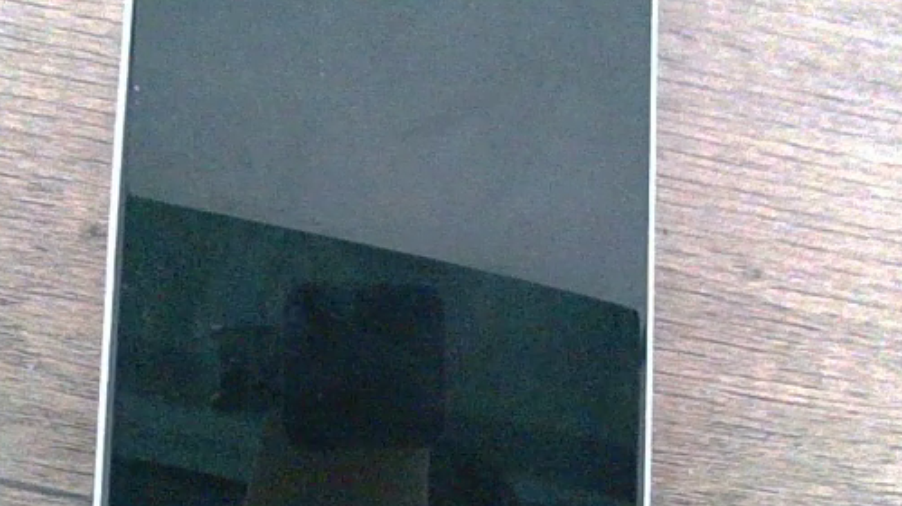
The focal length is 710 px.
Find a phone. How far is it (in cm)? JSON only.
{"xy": [373, 477], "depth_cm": 9.0}
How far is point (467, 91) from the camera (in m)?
0.094
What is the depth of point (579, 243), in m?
0.094
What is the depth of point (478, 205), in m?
0.093
